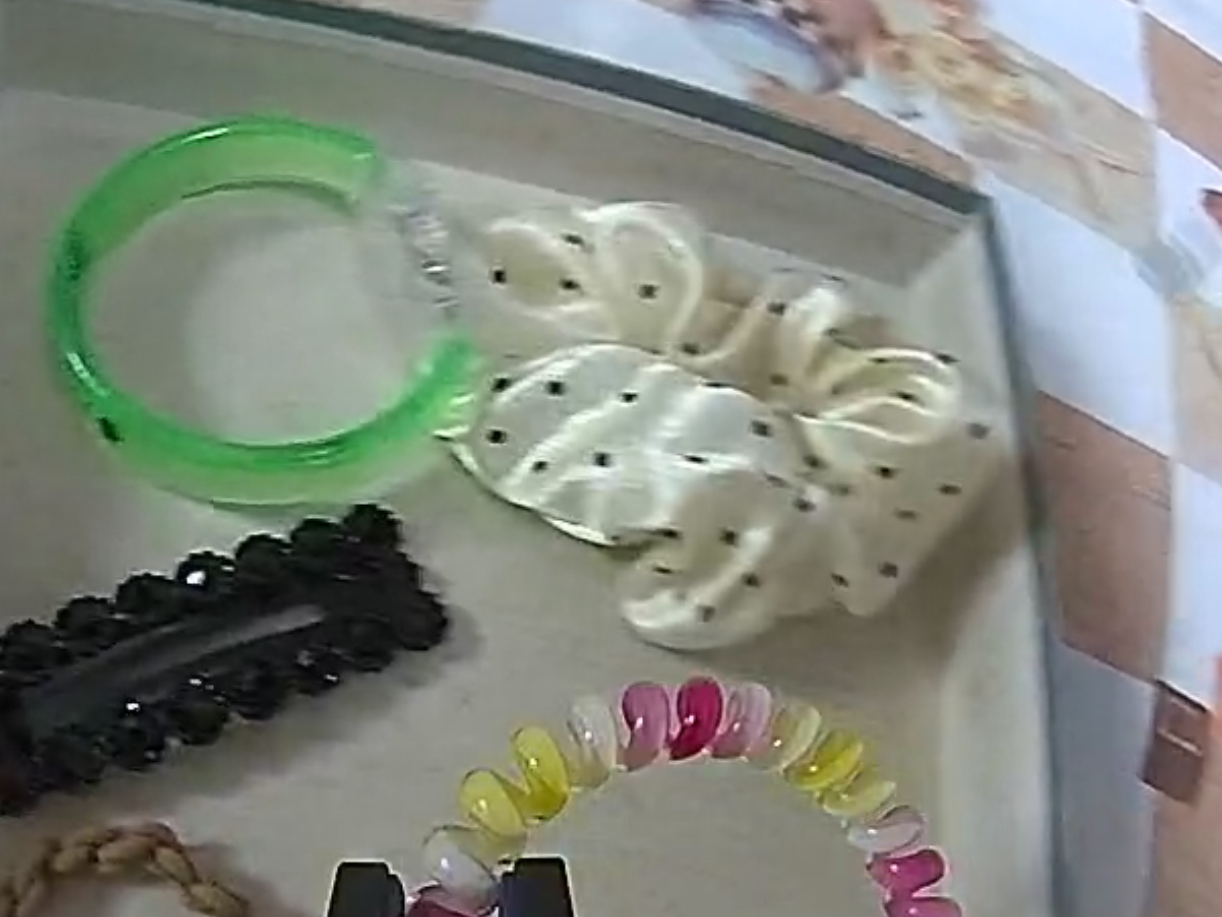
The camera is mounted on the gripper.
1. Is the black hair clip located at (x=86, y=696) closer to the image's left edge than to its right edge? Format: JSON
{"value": "yes"}
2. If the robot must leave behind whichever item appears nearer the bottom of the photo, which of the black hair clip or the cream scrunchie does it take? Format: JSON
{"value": "the cream scrunchie"}
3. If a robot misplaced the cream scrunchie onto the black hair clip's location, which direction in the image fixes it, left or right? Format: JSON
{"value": "right"}
